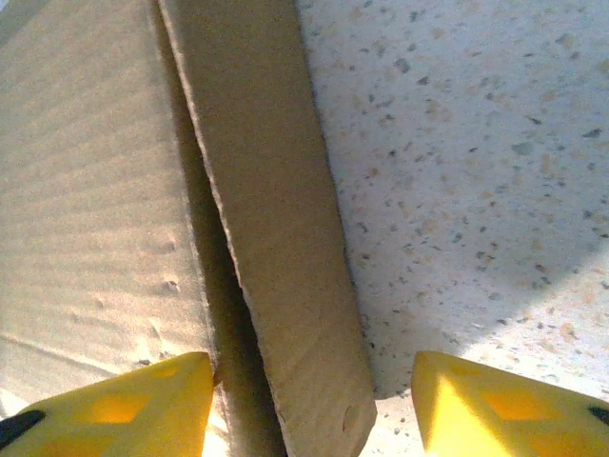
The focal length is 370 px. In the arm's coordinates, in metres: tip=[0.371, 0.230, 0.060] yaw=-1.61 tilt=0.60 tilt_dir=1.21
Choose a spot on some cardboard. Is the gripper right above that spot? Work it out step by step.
Cardboard: at (129, 237)
Going straight down, the gripper lands at: (385, 298)
Offset right in the picture: about -0.058 m
Offset up in the picture: about 0.028 m
Picture right, in the arm's axes = (cos(yaw), sin(yaw)) = (cos(-1.61), sin(-1.61)) = (-0.039, -0.999)
Picture up, in the arm's axes = (-sin(yaw), cos(yaw)) = (0.999, -0.039)
Move = offset right * picture right + offset up * picture up = -0.058 * (-0.039, -0.999) + 0.028 * (0.999, -0.039) = (0.030, 0.057) m
Target = tip + move = (0.371, 0.230) + (0.030, 0.057) = (0.401, 0.287) m
Distance to move = sqrt(0.030^2 + 0.057^2) = 0.064 m
Lined up (within 0.02 m)? 0.064 >= 0.02, so no
